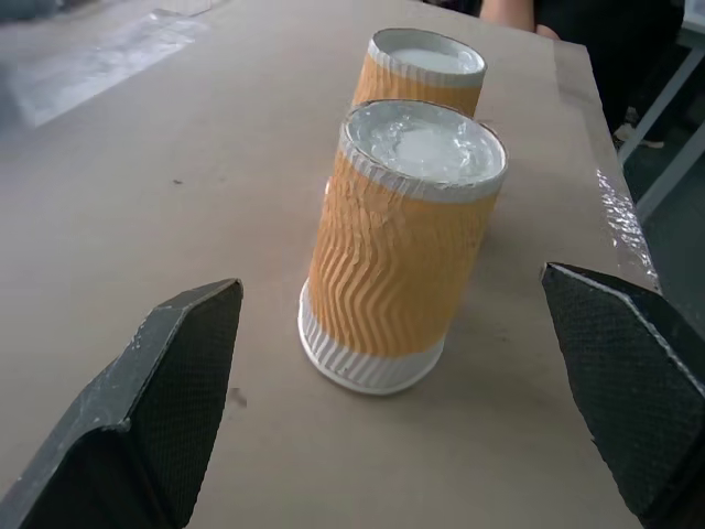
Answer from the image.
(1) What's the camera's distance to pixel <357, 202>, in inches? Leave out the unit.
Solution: 5.0
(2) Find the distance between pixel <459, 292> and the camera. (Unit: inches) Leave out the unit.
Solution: 6.1
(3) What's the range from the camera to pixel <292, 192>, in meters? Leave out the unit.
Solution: 0.238
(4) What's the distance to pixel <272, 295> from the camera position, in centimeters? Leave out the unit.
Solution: 18.3
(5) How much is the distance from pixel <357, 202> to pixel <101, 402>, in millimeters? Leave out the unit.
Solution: 85
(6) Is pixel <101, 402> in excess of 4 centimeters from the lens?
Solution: yes
